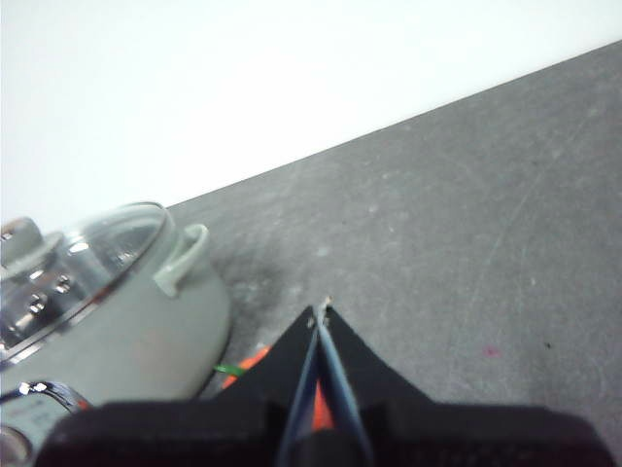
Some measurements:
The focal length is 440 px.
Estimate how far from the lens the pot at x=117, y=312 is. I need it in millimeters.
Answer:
325
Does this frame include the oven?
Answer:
nope
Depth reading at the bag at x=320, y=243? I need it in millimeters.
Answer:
no bag in this image
